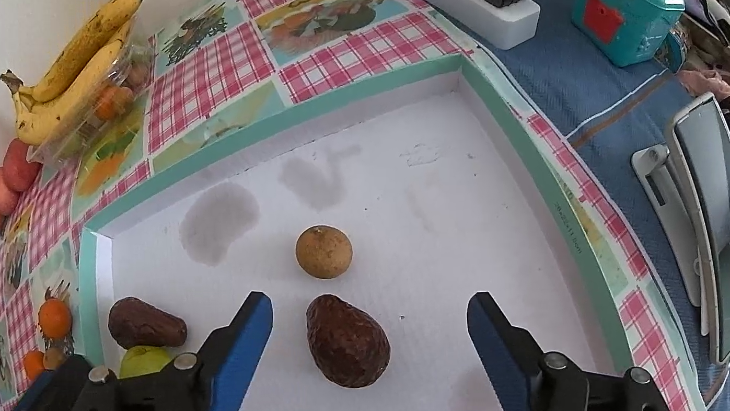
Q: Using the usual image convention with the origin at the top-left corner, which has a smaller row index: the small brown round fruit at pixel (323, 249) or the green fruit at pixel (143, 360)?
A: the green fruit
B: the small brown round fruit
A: B
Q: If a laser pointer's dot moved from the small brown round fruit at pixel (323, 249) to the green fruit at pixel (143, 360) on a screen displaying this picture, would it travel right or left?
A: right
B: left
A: B
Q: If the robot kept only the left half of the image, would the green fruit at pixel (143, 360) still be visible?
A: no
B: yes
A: B
